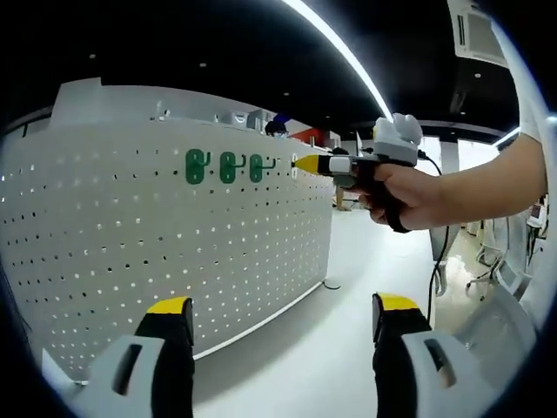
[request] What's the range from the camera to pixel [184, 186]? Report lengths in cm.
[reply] ~20.5 cm
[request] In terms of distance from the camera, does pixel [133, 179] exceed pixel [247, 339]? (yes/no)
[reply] no
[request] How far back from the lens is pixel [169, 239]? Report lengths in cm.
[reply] ~19.7 cm
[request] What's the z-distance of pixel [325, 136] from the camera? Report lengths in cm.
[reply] ~448.1 cm
